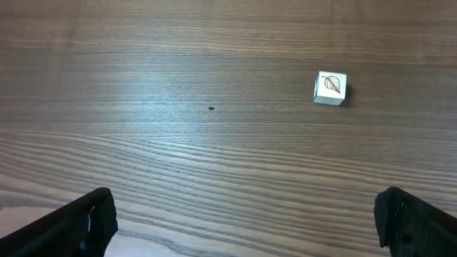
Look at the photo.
Centering the tool tip on the red leaf drawing located at (331, 82) calls for a sideways translation of 9.0 centimetres to the right.
Along where the gripper points, the separation between its tips and the red leaf drawing located at (331, 82) is 21.4 centimetres.
